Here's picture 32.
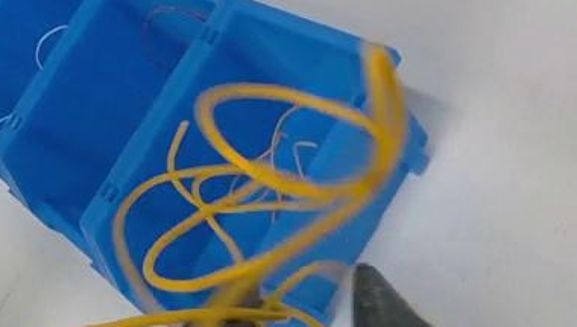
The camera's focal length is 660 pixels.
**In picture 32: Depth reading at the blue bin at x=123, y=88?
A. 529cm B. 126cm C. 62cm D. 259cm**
C. 62cm

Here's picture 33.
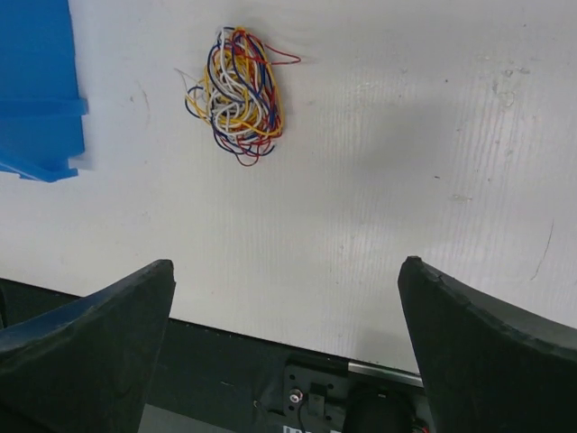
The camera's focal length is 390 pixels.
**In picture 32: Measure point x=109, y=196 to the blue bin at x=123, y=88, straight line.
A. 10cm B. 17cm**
B. 17cm

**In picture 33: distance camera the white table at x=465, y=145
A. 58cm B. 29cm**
B. 29cm

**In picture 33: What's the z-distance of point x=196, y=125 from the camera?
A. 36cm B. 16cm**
A. 36cm

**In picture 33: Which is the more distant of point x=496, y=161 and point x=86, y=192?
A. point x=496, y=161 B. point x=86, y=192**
B. point x=86, y=192

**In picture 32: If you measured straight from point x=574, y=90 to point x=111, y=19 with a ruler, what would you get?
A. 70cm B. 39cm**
B. 39cm

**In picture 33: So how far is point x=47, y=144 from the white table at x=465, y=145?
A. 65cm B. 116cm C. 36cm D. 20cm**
C. 36cm

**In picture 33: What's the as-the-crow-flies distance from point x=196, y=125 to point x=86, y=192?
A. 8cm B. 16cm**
B. 16cm

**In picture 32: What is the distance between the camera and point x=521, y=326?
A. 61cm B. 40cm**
B. 40cm

